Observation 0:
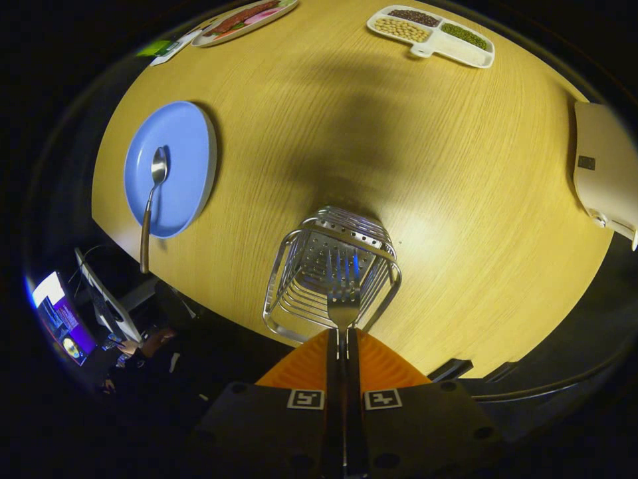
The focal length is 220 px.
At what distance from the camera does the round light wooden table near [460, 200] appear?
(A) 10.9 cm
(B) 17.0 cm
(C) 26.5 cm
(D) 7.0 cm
(B) 17.0 cm
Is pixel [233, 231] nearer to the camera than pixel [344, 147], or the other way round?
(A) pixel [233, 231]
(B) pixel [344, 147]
(B) pixel [344, 147]
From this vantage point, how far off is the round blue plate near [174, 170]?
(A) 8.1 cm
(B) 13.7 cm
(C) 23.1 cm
(C) 23.1 cm
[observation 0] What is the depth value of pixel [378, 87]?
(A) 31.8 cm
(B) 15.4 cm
(B) 15.4 cm
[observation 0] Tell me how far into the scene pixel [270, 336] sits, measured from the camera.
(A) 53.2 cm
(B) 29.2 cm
(B) 29.2 cm
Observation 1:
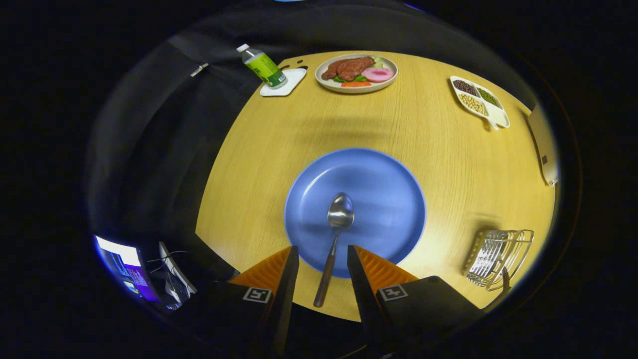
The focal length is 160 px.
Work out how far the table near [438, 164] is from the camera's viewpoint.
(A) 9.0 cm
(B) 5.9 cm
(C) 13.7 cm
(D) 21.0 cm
(D) 21.0 cm
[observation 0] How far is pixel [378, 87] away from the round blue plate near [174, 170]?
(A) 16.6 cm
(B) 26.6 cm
(B) 26.6 cm
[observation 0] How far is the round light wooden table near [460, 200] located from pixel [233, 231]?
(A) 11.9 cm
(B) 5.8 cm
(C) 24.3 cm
(C) 24.3 cm
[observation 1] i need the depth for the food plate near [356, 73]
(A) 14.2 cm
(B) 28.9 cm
(B) 28.9 cm
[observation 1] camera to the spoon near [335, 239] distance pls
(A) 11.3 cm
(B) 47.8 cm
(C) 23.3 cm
(C) 23.3 cm
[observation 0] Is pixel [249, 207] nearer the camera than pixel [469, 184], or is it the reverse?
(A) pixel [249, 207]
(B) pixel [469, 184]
(B) pixel [469, 184]
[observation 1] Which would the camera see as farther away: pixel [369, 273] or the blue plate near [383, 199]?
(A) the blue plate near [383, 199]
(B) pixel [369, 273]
(A) the blue plate near [383, 199]
